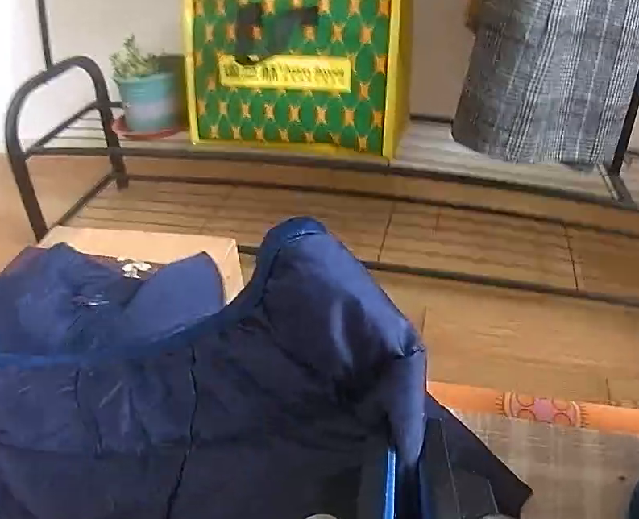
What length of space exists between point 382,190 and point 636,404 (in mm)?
674

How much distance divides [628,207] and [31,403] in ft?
2.540

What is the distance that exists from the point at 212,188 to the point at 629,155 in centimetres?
89.3

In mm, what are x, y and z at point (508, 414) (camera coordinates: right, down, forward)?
(114, 94, 275)

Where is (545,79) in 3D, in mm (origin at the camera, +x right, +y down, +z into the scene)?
(246, -208, 491)

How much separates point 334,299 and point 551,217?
0.962 m

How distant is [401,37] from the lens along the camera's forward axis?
61.7cm

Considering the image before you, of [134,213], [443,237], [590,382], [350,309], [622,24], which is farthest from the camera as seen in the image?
[134,213]

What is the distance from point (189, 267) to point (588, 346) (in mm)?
661

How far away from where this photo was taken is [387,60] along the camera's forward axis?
2.059ft

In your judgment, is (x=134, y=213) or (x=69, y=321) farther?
(x=134, y=213)

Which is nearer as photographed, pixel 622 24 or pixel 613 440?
pixel 613 440

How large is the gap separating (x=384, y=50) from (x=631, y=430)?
0.546 m

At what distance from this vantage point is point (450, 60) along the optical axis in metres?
0.877

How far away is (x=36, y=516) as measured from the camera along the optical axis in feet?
0.652

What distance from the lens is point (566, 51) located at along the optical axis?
47.5cm

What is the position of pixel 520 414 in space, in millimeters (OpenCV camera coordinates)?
(122, 95, 275)

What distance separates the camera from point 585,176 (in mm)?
738

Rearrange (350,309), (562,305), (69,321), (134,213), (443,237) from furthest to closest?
(134,213)
(443,237)
(562,305)
(69,321)
(350,309)

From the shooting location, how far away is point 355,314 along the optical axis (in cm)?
14.1

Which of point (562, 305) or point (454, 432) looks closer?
point (454, 432)

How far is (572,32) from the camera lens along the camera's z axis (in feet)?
1.510

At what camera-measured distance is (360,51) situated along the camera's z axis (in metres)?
0.629
